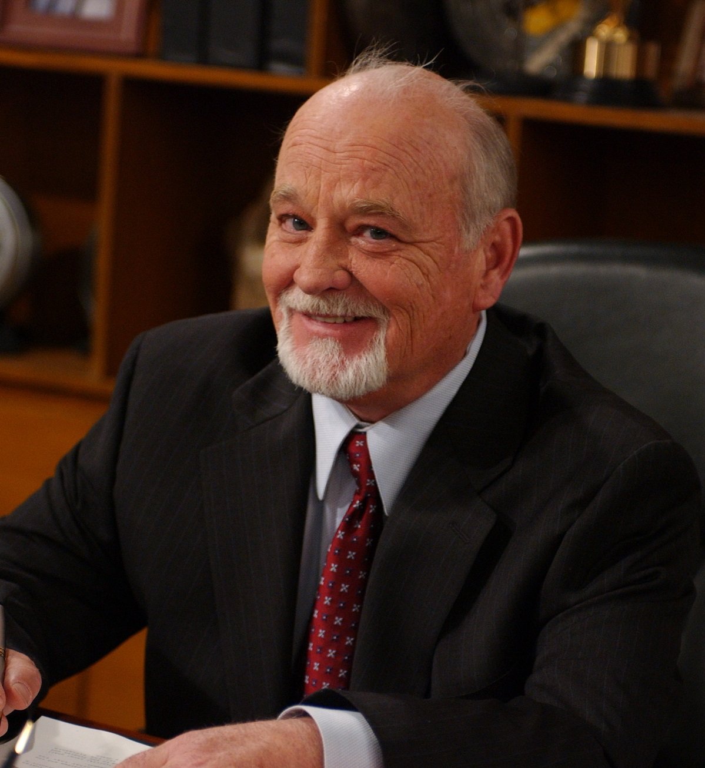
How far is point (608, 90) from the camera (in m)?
4.27
